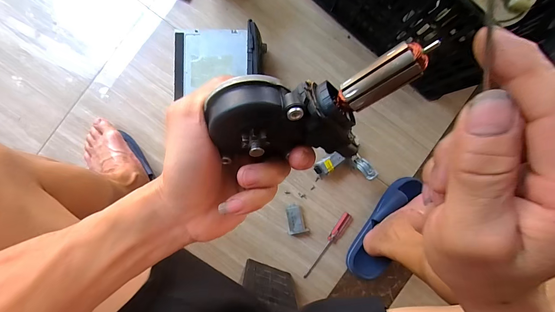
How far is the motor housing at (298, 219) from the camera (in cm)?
65.9
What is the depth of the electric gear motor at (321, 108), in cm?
18.0
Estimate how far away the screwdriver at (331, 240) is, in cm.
67.2
